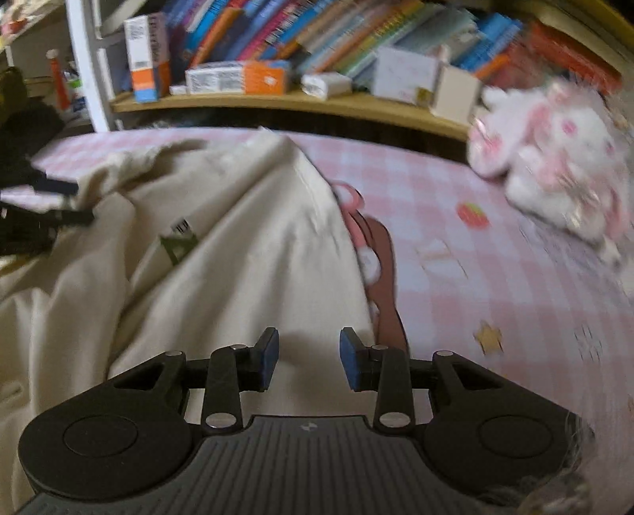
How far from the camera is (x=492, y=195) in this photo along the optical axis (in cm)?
28.7

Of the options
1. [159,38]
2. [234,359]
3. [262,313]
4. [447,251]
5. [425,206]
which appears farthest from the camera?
[159,38]

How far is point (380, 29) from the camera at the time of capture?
298 millimetres

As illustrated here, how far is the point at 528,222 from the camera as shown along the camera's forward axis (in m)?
0.264

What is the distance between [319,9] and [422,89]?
0.180 metres

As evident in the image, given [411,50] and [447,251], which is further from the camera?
[411,50]

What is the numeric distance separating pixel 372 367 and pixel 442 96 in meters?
0.378

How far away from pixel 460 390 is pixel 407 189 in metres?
0.249

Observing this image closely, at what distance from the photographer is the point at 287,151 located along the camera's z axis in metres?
0.286

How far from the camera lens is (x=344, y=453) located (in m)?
0.048

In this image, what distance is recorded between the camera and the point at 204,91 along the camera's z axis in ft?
1.160

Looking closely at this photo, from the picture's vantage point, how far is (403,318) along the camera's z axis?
0.186m

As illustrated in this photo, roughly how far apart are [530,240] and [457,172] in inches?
4.76

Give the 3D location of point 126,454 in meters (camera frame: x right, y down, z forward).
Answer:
(-0.034, 0.036, 0.040)

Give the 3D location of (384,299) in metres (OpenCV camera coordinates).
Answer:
(0.053, 0.023, 0.196)

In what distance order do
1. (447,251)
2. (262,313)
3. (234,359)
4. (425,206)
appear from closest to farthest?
(234,359)
(262,313)
(447,251)
(425,206)

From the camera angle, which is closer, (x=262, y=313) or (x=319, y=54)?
(x=262, y=313)

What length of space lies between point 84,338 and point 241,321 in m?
0.095

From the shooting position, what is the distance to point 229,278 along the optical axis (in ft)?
0.569

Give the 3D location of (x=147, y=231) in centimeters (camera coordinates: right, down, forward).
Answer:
(-12.4, -2.6, 20.7)

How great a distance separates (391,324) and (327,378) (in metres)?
0.060

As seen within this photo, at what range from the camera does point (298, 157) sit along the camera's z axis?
28.7cm

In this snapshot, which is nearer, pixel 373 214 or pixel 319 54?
pixel 373 214
